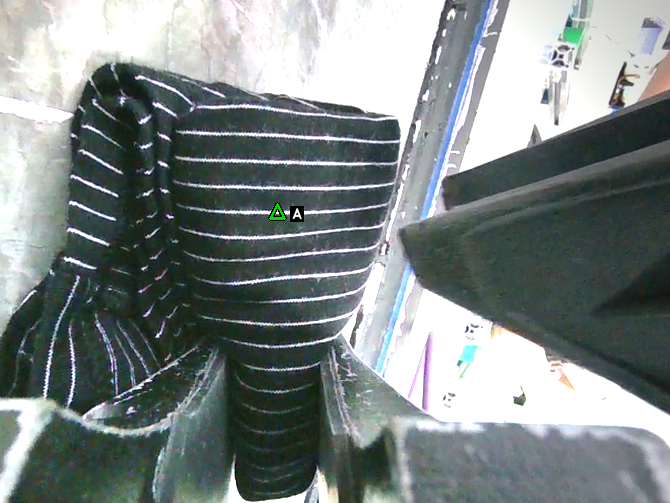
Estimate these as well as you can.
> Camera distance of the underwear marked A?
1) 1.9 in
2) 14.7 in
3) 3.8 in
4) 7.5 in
3)
